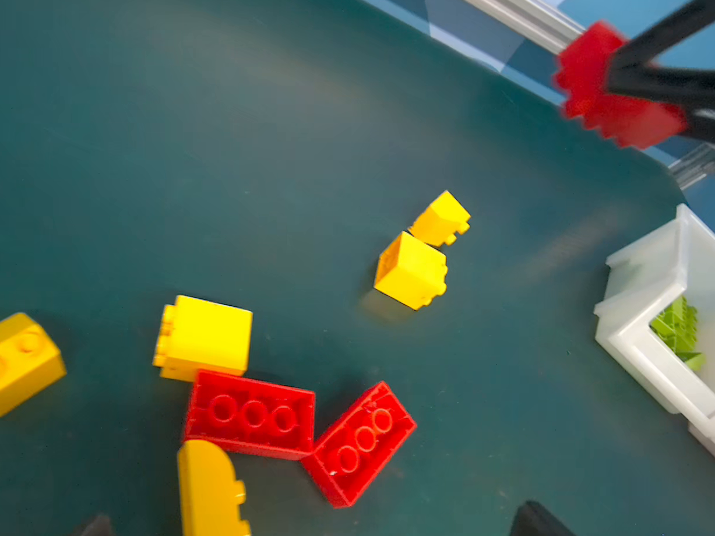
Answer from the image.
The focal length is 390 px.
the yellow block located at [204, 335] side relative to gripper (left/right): left
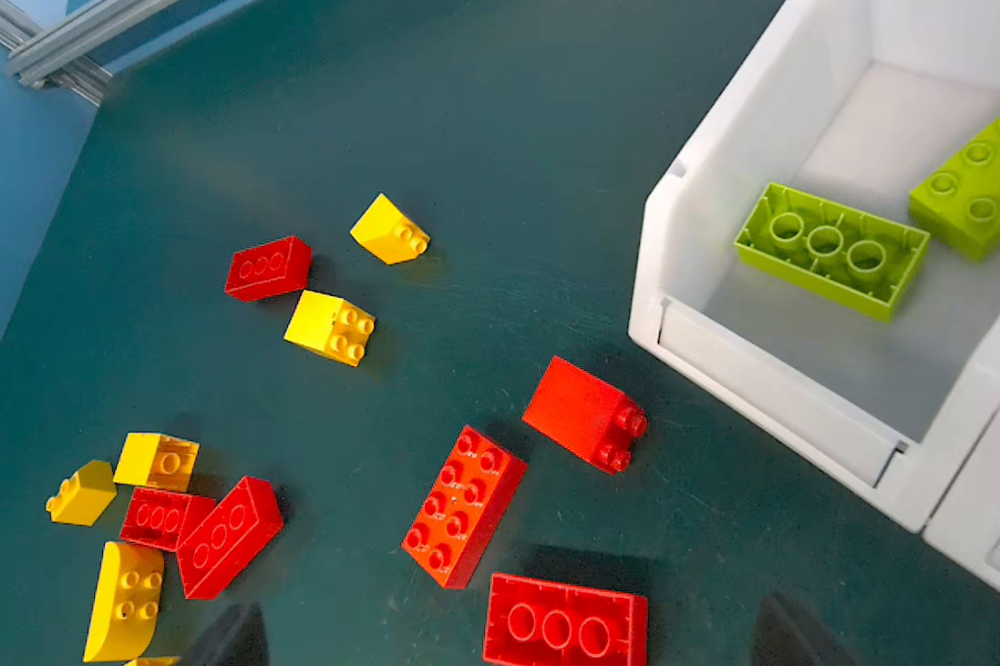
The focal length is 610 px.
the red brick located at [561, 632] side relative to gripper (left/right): right
